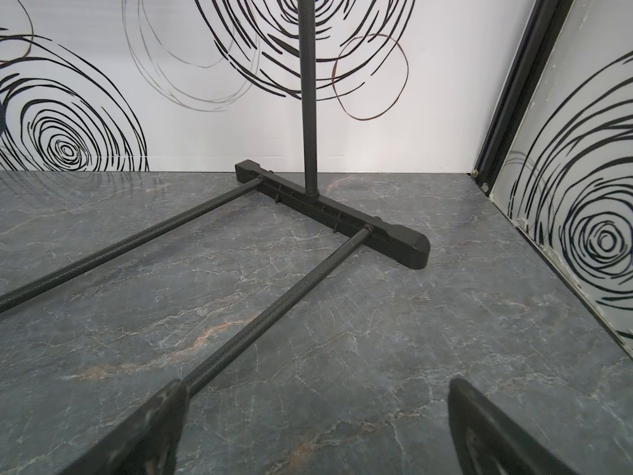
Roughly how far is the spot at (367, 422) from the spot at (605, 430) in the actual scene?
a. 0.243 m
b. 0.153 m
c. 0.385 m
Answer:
b. 0.153 m
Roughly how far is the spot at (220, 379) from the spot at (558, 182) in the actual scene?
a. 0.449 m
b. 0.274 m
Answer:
a. 0.449 m
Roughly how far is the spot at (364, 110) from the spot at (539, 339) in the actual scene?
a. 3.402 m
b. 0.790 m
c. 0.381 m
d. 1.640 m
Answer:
c. 0.381 m
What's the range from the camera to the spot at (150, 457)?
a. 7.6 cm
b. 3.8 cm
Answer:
a. 7.6 cm
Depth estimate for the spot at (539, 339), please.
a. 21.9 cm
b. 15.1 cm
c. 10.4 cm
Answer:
a. 21.9 cm
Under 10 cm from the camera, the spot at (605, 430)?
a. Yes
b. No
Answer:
b. No
